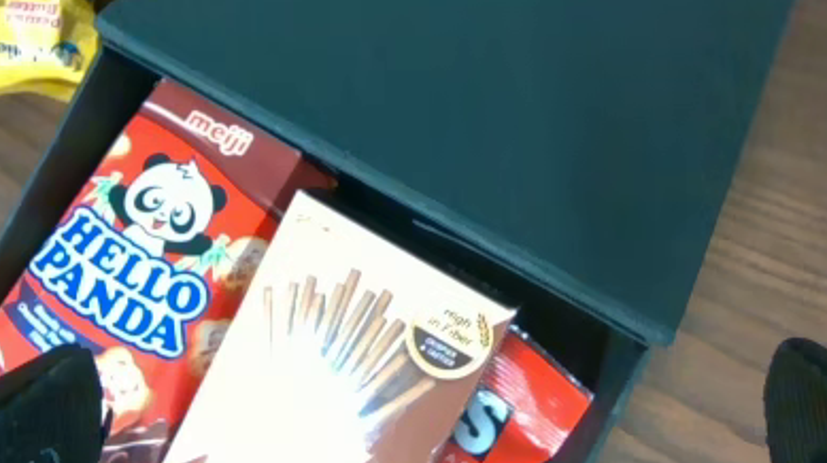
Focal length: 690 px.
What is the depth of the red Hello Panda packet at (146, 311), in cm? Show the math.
Physical size ≈ 6.6 cm
Opposite edges: (44, 243), (213, 355)
Size in the image = √((213 - 44)² + (355 - 243)²) = 203 px
Depth = focal length × physical size / size in the image = 690 × 6.6 / 203 = 22.4 cm
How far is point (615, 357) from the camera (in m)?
0.210
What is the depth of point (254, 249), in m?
0.222
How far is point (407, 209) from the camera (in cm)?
22.4
